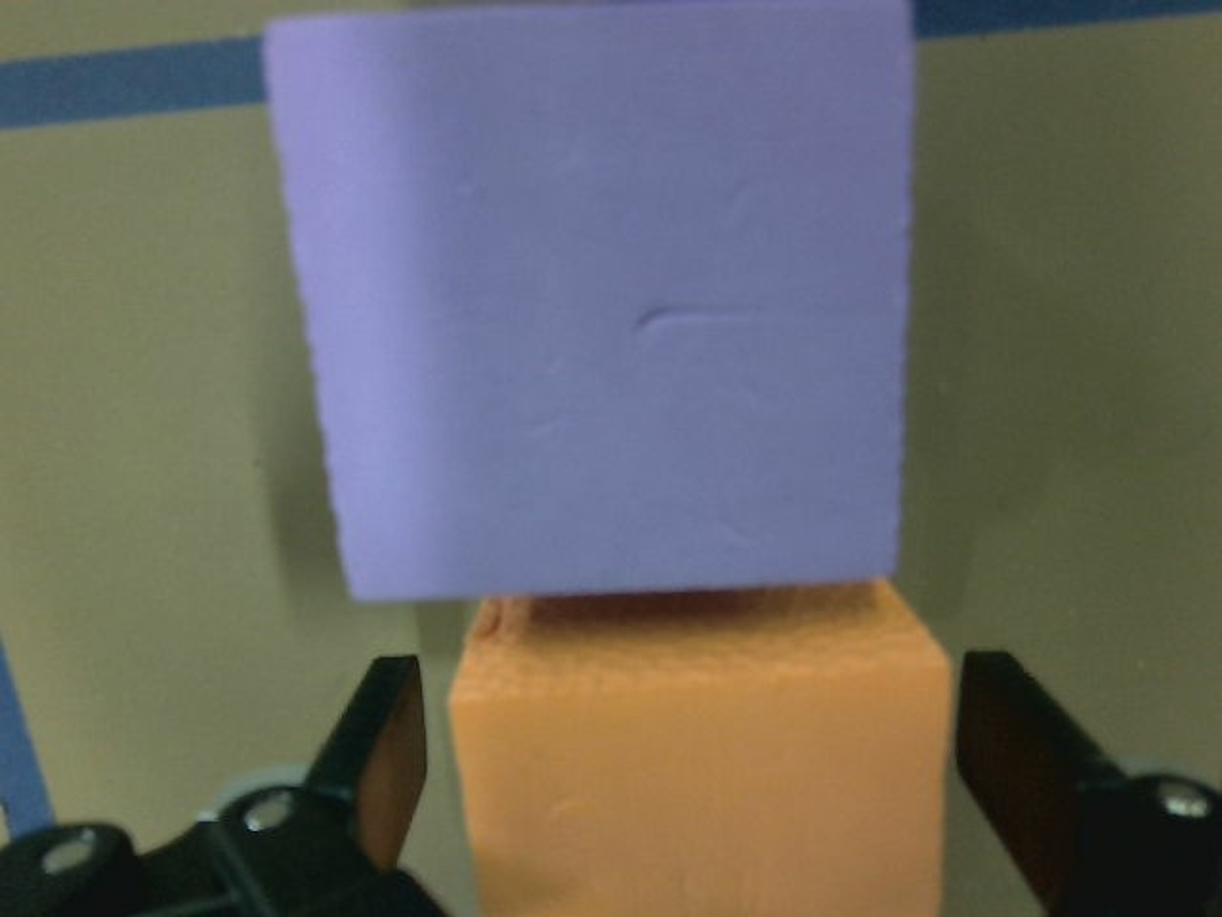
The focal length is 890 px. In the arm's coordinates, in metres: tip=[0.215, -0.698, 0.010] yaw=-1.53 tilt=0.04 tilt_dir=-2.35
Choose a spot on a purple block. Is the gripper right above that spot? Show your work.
Purple block: pixel (600, 237)
Where the gripper would land: (690, 672)
Offset right in the picture ≈ -0.012 m
Offset up in the picture ≈ 0.076 m
Picture right, in the arm's axes = (cos(yaw), sin(yaw)) = (cos(-1.53), sin(-1.53)) = (0.041, -0.999)
Picture up, in the arm's axes = (-sin(yaw), cos(yaw)) = (0.999, 0.041)
Move = offset right · picture right + offset up · picture up = -0.012 · (0.041, -0.999) + 0.076 · (0.999, 0.041) = (0.075, 0.015) m
New position = tip + move = (0.215, -0.698) + (0.075, 0.015) = (0.290, -0.683) m
Length of the move = √(0.075² + 0.015²) = 0.076 m
Lined up (within 0.02 m)? 0.076 ≥ 0.02, so no
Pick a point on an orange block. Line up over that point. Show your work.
Orange block: pixel (694, 753)
Where the gripper would land: (690, 672)
Offset right in the picture ≈ -0.002 m
Offset up in the picture ≈ 0.014 m (measured parallel to the ground, though from here the point appears below the landing spot)
Picture right, in the arm's axes = (cos(yaw), sin(yaw)) = (cos(-1.53), sin(-1.53)) = (0.041, -0.999)
Picture up, in the arm's axes = (-sin(yaw), cos(yaw)) = (0.999, 0.041)
Move = offset right · picture right + offset up · picture up = -0.002 · (0.041, -0.999) + 0.014 · (0.999, 0.041) = (0.014, 0.003) m
New position = tip + move = (0.215, -0.698) + (0.014, 0.003) = (0.229, -0.695) m
Length of the move = √(0.014² + 0.003²) = 0.014 m
Lined up before moving (within 0.02 m)? 0.014 < 0.02, so yes
